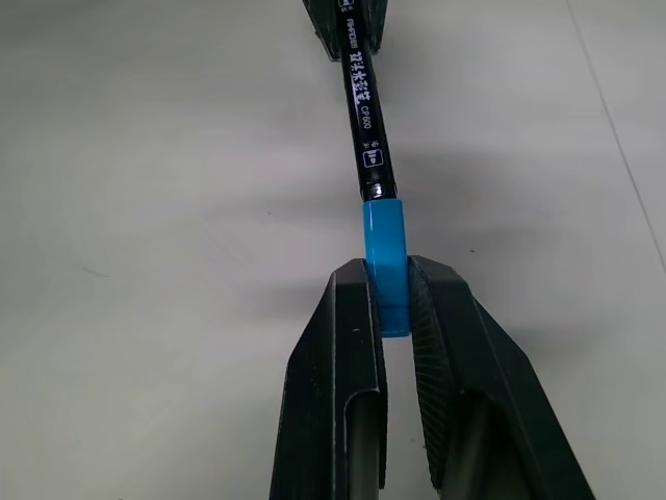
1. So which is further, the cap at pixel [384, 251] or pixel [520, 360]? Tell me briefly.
the cap at pixel [384, 251]
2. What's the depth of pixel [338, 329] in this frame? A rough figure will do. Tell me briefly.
Roughly 0.07 m.
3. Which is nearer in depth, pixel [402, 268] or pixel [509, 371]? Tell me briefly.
Going with pixel [509, 371].
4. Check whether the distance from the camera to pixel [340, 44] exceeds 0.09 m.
Yes.
